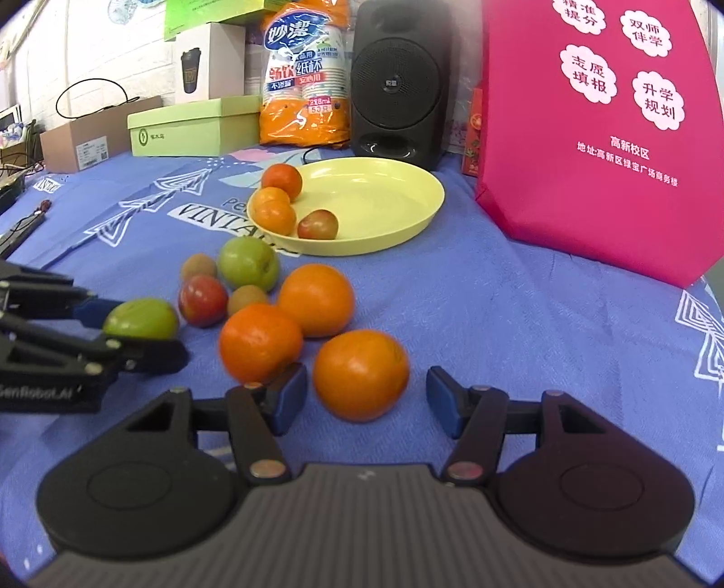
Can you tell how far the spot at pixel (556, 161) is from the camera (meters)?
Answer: From the viewpoint of this photo, the spot at pixel (556, 161) is 0.252 m away.
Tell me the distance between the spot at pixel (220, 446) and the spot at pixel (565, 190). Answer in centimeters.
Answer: The real-world distance between the spot at pixel (220, 446) and the spot at pixel (565, 190) is approximately 31.5 cm.
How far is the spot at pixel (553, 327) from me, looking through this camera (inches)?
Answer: The camera is separated from the spot at pixel (553, 327) by 7.7 in.
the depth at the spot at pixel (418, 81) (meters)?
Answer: The distance from the camera to the spot at pixel (418, 81) is 0.344 m.
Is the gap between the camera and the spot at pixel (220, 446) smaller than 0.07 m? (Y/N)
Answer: N
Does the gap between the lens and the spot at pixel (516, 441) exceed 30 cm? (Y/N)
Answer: N
